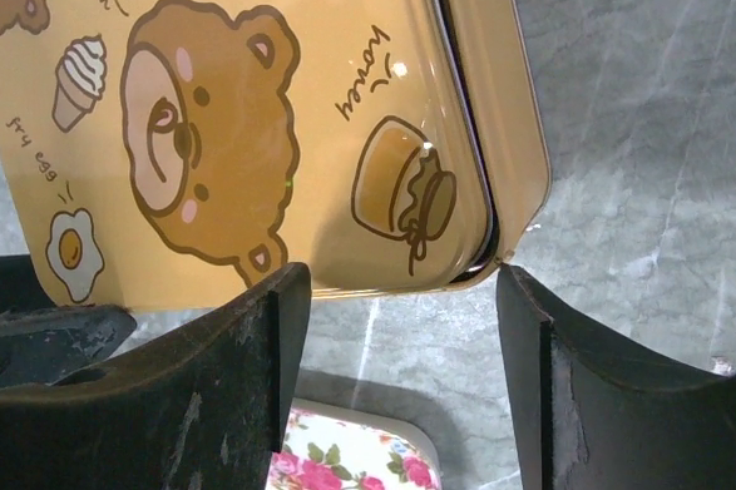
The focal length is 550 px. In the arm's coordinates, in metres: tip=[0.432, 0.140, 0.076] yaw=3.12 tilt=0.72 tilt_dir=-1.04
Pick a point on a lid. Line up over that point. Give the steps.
Lid: pixel (212, 64)
Going straight down, the gripper lands at: (402, 274)
Error right in the image ≈ -0.056 m
Error up in the image ≈ 0.056 m
Image right, in the arm's axes = (cos(yaw), sin(yaw)) = (cos(3.12), sin(3.12)) = (-1.000, 0.022)
Image up, in the arm's axes = (-sin(yaw), cos(yaw)) = (-0.022, -1.000)
Move = error right * image right + error up * image up = -0.056 * (-1.000, 0.022) + 0.056 * (-0.022, -1.000) = (0.055, -0.057) m
New position = tip + move = (0.432, 0.140) + (0.055, -0.057) = (0.487, 0.083) m
Length of the move = sqrt(0.055^2 + (-0.057)^2) = 0.079 m
Already lined up (within 0.02 m)? 0.079 >= 0.02, so no
